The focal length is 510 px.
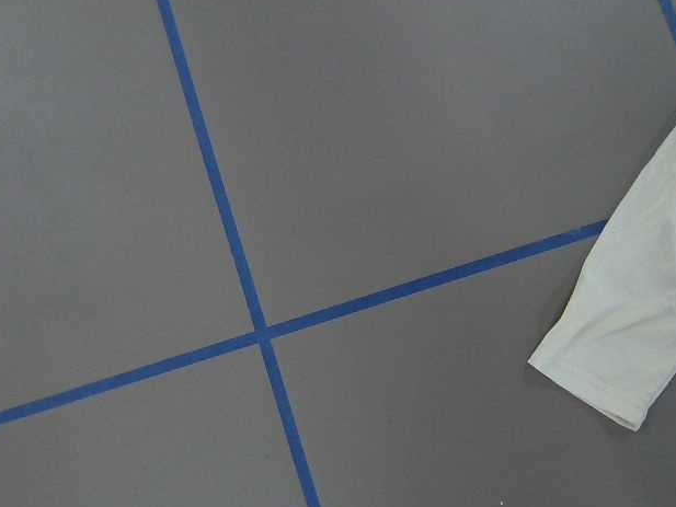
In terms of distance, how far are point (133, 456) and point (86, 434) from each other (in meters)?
0.043

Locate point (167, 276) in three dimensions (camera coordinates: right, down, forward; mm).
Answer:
(-140, 19, 418)

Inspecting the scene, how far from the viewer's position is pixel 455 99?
41.9 cm

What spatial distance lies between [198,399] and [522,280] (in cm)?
27.5

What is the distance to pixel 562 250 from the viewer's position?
15.94 inches

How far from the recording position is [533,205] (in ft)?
1.341

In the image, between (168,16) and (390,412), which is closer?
(390,412)

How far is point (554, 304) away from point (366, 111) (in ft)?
0.715

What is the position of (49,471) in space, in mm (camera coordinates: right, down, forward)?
(-232, 175, 410)

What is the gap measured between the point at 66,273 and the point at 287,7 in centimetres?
28.9

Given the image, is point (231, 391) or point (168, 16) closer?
point (231, 391)

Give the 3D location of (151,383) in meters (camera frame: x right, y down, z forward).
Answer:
(-0.150, 0.105, 0.412)

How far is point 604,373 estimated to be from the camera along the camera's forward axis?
1.288ft

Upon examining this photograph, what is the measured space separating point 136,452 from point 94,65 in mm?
325

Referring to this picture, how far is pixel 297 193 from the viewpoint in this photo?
0.419 meters

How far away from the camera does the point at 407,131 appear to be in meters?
0.419

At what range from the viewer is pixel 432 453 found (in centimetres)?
39.7

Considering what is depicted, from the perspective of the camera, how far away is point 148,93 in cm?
43.2

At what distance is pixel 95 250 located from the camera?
16.63 inches

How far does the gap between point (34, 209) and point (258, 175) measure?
0.624 ft
